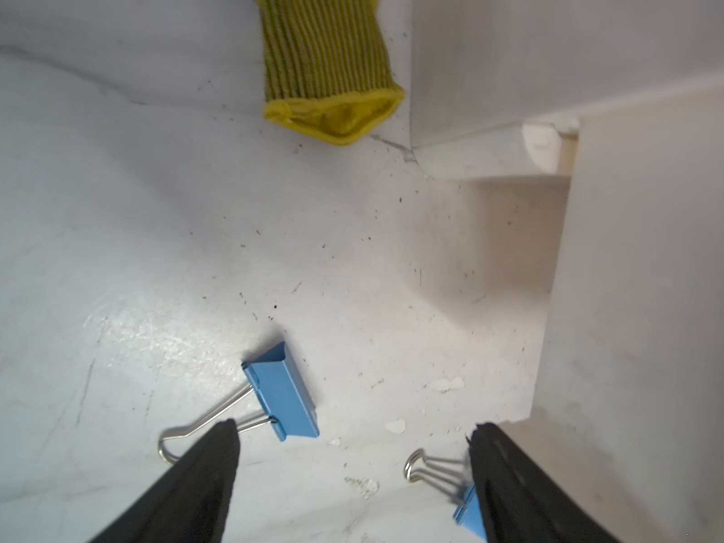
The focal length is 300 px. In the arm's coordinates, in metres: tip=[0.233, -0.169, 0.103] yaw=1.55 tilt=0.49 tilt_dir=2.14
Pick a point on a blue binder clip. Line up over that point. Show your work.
Blue binder clip: pixel (277, 385)
Going straight down, the gripper lands at: (296, 329)
Offset right in the image ≈ -0.013 m
Offset up in the image ≈ -0.024 m
Image right, in the arm's axes = (cos(yaw), sin(yaw)) = (cos(1.55), sin(1.55)) = (0.021, 1.000)
Image up, in the arm's axes = (-sin(yaw), cos(yaw)) = (-1.000, 0.021)
Move = offset right × image right + offset up × image up = -0.013 × (0.021, 1.000) + (-0.024) × (-1.000, 0.021) = (0.024, -0.014) m
Goal = tip + move = (0.233, -0.169) + (0.024, -0.014) = (0.257, -0.183) m
Length of the move = √(0.024² + (-0.014)²) = 0.028 m
Lined up already (within 0.02 m)? 0.028 ≥ 0.02, so no
